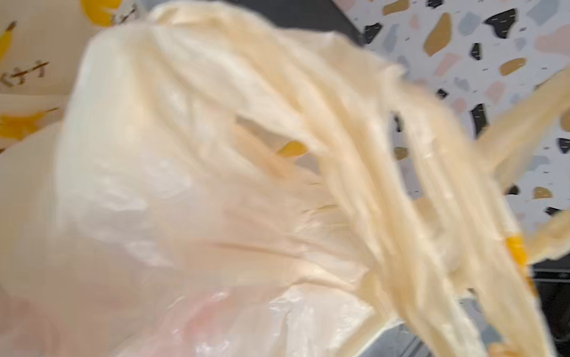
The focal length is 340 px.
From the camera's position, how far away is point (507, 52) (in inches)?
23.69

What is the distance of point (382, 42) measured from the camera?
0.724 meters

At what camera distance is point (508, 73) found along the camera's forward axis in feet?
1.976

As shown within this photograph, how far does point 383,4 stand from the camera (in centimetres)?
71.5

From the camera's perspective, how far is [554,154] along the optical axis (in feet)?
1.885

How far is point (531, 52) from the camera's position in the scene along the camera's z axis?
58.2 cm

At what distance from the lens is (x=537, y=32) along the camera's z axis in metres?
0.576

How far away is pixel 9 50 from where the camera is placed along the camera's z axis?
7.32 inches

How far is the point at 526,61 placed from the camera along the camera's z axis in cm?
58.6
